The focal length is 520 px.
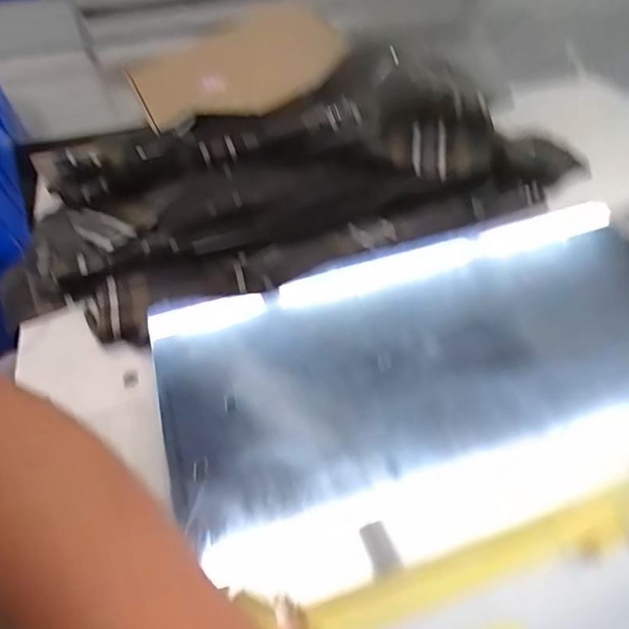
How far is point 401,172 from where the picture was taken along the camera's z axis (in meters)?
0.530

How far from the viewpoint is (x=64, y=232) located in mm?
572

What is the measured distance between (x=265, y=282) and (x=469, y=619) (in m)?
0.325

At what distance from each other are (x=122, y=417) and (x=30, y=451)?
123mm

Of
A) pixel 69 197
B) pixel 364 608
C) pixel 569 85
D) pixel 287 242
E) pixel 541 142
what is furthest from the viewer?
pixel 569 85

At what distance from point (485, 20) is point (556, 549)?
1214 mm

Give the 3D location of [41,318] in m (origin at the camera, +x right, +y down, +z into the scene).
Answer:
(-0.248, 0.004, 0.479)

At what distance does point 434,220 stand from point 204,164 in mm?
250

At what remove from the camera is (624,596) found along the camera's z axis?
0.875ft

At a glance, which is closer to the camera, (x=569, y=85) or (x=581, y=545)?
(x=581, y=545)

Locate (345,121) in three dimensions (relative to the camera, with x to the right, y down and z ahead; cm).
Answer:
(3.4, -20.7, 56.2)

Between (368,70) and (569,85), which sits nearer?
(368,70)

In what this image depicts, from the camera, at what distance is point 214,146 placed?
1.782ft

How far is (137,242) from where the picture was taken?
512 mm

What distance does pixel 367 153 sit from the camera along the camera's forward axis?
542mm

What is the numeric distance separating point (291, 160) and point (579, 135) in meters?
0.667

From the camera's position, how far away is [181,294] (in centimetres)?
46.5

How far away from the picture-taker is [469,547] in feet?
0.962

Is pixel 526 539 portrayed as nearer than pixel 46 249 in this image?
Yes

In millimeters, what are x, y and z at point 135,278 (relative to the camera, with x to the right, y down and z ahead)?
(-161, -32, 475)

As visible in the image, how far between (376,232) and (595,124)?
658mm

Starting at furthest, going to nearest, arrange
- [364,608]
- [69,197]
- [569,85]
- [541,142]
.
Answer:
[569,85] → [541,142] → [69,197] → [364,608]

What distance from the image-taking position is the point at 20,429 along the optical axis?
0.967 feet
